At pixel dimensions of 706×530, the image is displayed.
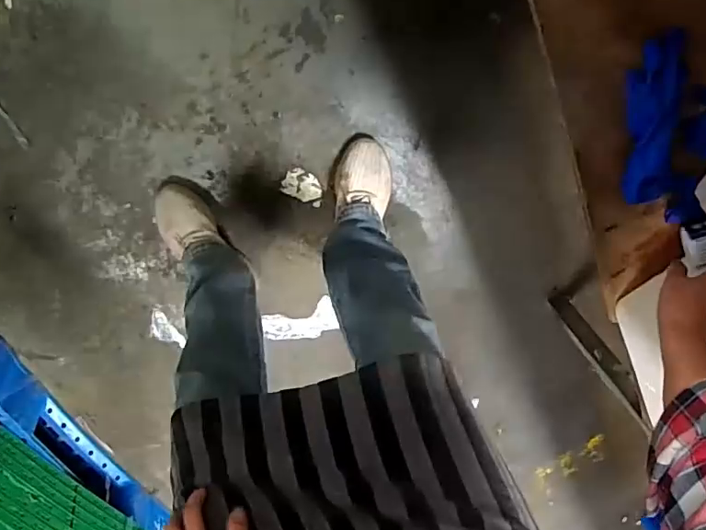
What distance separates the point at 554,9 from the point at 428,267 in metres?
0.65

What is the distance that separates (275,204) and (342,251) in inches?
6.80

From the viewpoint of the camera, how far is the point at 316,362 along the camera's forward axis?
3.631 ft

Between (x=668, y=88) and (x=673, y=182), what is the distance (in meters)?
0.11

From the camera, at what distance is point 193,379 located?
64.5 cm

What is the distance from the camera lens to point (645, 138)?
19.77 inches

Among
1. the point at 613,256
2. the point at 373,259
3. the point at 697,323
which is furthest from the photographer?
the point at 373,259

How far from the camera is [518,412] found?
1290mm

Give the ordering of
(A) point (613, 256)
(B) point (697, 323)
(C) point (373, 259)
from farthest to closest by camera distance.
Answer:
(C) point (373, 259) > (A) point (613, 256) > (B) point (697, 323)

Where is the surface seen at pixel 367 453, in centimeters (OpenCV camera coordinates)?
(0.8, 18.2, 53.7)

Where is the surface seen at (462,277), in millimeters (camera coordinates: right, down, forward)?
(210, 24, 1078)

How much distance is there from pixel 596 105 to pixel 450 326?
0.69 meters

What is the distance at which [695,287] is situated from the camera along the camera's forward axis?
17.49 inches

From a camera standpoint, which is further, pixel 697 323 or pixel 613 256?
pixel 613 256

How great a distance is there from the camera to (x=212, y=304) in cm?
79.8

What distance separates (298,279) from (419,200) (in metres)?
0.26

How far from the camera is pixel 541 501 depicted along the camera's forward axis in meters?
1.46

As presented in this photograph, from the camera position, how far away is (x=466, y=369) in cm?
118.7

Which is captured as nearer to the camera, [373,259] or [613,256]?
[613,256]

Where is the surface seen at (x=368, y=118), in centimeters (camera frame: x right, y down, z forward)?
(1.8, -23.1, 89.1)

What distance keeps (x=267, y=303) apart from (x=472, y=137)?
47.7 centimetres

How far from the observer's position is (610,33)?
1.468 feet
